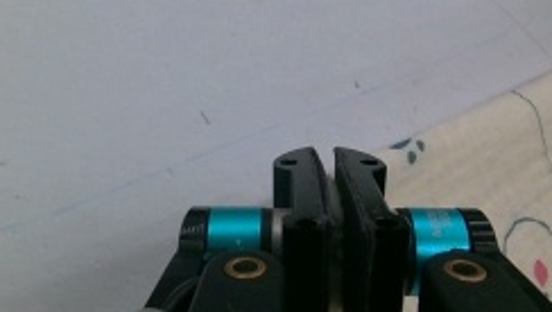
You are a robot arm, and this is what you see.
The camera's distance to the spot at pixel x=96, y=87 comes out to 15.1 cm.
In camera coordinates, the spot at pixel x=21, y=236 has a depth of 11.8 cm.
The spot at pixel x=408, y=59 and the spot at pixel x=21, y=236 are 16.5 cm apart.
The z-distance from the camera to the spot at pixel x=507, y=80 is 23.0 cm.
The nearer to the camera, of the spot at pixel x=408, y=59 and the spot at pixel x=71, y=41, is the spot at pixel x=71, y=41.
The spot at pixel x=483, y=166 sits 17.2 cm from the camera.
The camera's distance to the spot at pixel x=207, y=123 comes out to 15.7 cm.
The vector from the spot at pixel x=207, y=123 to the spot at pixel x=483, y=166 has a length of 9.7 cm.
